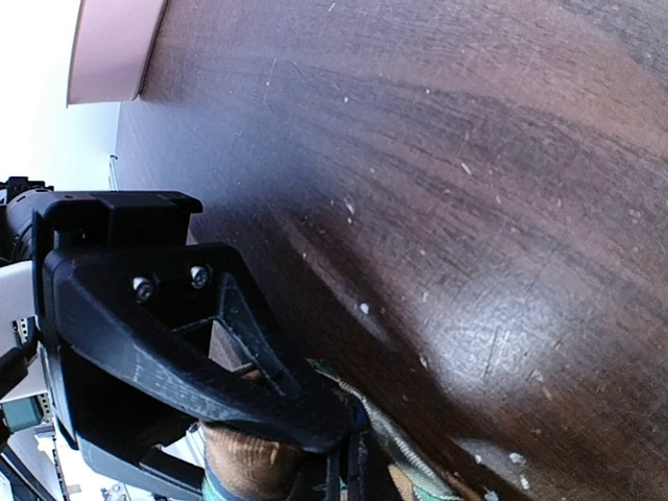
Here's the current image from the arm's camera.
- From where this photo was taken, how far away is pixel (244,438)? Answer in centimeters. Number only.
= 7.0
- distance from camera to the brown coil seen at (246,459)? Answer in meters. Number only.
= 0.069
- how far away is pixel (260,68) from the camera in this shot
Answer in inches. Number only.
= 5.0
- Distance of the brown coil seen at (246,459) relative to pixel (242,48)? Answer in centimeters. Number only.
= 15.4
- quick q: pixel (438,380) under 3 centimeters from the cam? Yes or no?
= No.
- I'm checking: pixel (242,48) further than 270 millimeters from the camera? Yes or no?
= No.
